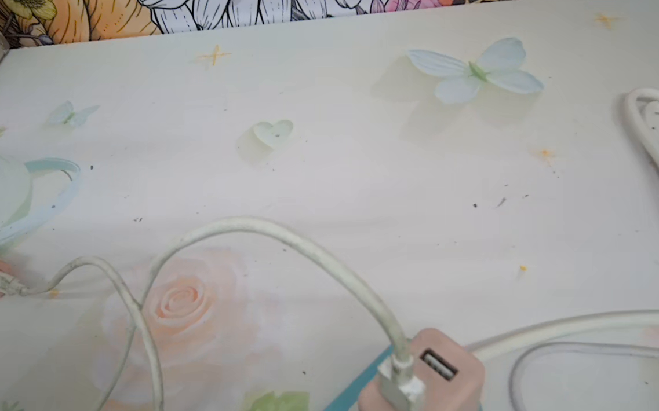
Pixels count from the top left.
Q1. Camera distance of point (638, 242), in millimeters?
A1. 242 mm.

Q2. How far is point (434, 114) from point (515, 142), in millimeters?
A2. 62 mm.

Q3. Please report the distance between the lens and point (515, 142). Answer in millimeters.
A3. 298 mm.

